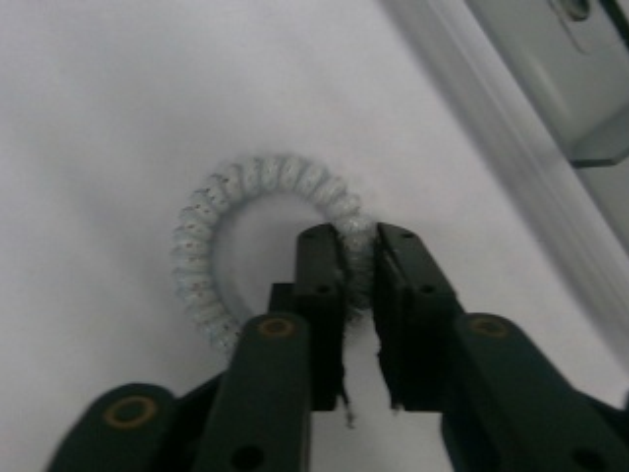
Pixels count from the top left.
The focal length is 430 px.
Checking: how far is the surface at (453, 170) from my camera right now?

4.3 inches

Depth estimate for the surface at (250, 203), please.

4.1 inches

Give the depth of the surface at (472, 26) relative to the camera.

4.1 inches

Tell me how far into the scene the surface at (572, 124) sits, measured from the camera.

4.0 inches

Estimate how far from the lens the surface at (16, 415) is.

4.7 inches

